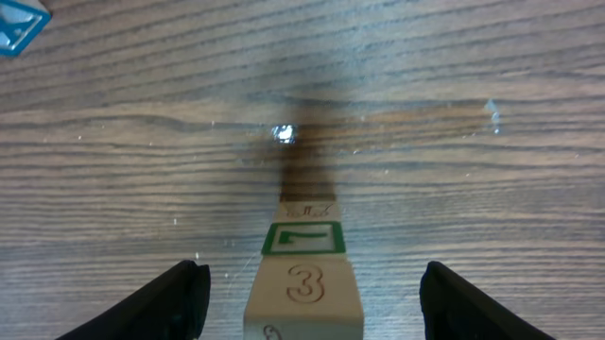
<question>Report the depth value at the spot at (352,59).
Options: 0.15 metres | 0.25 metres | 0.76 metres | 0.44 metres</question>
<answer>0.15 metres</answer>
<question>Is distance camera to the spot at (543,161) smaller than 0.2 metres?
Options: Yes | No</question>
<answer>Yes</answer>
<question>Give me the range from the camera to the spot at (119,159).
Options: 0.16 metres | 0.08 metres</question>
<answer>0.16 metres</answer>
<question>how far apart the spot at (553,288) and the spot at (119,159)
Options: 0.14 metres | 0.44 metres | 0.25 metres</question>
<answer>0.25 metres</answer>
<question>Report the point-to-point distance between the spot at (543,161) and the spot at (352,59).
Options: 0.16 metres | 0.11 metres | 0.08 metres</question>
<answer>0.11 metres</answer>
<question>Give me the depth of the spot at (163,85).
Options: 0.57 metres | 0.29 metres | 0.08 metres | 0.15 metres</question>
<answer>0.15 metres</answer>
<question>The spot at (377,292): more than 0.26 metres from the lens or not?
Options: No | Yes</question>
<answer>No</answer>
